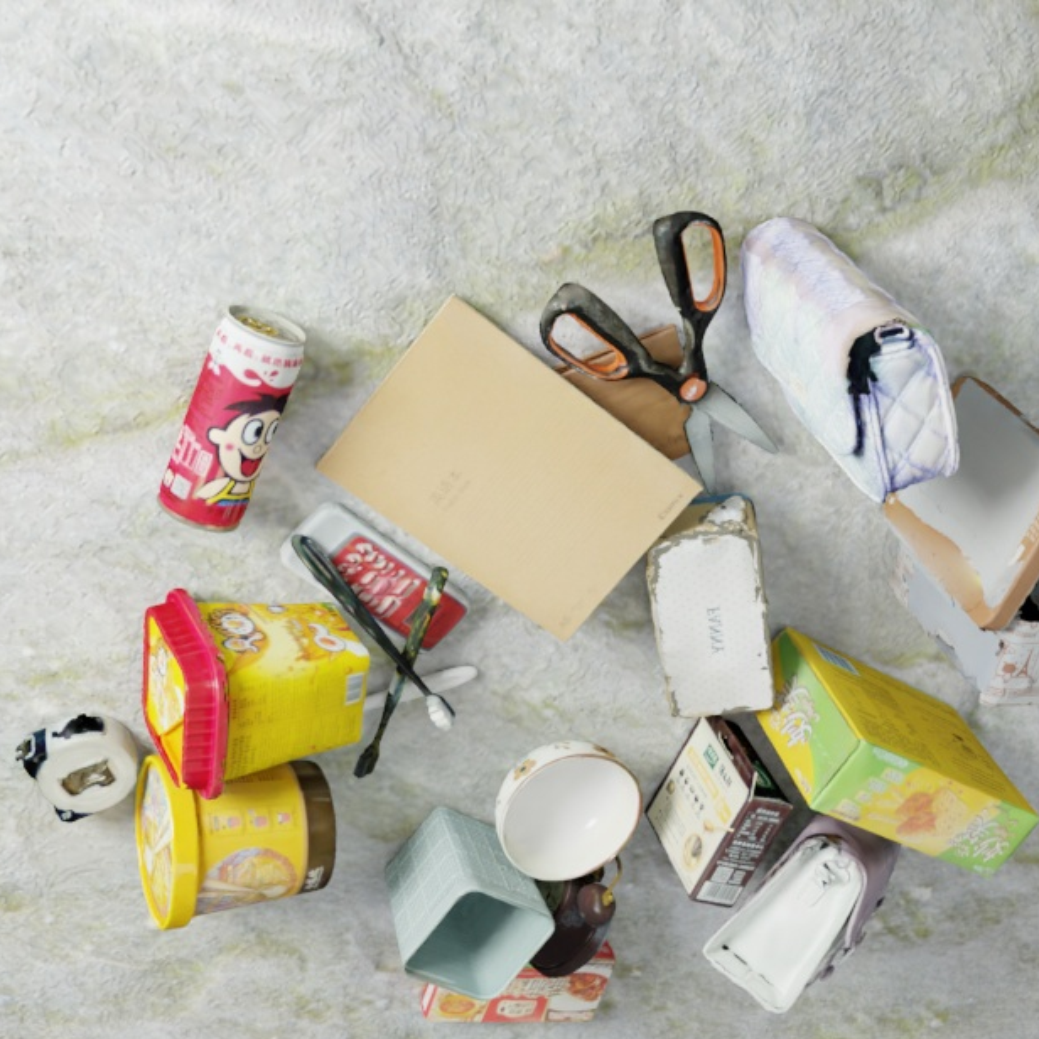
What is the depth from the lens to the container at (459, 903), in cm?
117.9
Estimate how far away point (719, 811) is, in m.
1.191
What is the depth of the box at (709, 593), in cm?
114.4
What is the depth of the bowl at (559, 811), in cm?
119.2
